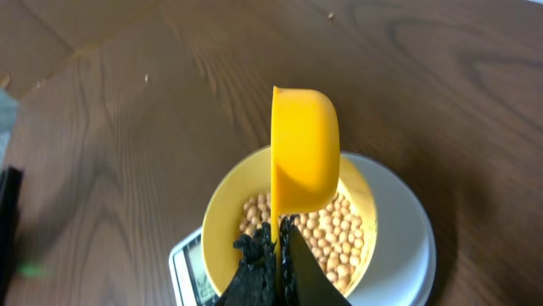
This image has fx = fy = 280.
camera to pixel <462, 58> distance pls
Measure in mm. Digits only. 295
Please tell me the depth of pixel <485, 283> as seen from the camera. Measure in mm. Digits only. 188
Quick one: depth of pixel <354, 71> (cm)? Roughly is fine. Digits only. 34
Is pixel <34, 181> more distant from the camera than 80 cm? No
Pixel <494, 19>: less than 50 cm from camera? Yes
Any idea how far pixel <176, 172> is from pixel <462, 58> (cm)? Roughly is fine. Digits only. 36
